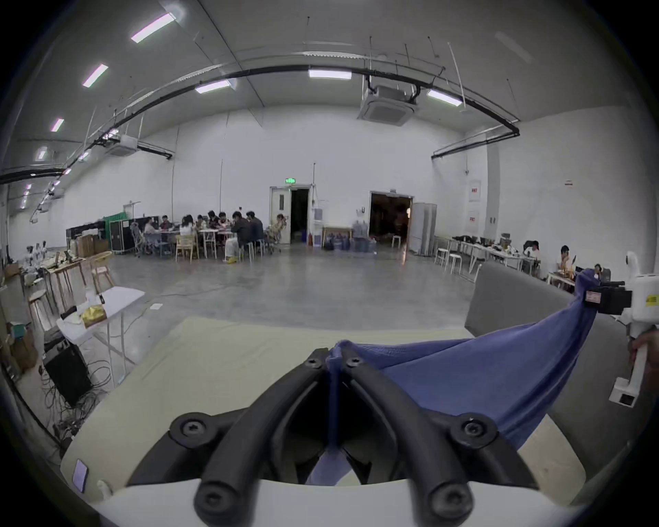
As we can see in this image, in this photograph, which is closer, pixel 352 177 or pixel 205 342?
pixel 205 342

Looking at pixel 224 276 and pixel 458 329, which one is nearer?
pixel 458 329

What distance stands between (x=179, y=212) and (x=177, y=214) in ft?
0.47

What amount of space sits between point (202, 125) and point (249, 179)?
3464 millimetres

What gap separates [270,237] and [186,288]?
2.95m

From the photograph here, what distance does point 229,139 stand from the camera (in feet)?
18.58

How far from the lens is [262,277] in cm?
348.1

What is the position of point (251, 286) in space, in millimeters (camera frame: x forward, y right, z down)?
(3053, -1297, 376)

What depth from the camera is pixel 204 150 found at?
18.602 ft

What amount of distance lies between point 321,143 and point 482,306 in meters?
6.79

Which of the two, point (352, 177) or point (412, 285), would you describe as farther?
point (352, 177)

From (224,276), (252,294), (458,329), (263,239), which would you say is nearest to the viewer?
(458,329)

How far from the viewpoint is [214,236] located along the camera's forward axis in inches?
170.39

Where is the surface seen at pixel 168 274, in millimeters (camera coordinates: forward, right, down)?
(3174, -3387, 225)

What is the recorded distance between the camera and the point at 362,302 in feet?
9.06

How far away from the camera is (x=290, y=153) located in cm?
598.7

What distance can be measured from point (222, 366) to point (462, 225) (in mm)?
8797

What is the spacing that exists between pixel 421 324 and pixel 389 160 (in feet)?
20.00

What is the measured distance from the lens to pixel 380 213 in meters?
7.04

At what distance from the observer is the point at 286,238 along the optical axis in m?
6.82

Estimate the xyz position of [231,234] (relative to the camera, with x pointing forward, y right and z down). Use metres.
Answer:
(4.317, -2.370, -0.704)

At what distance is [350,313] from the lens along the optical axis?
7.890 feet

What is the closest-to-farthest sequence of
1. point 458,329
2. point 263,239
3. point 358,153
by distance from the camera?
point 458,329 → point 263,239 → point 358,153
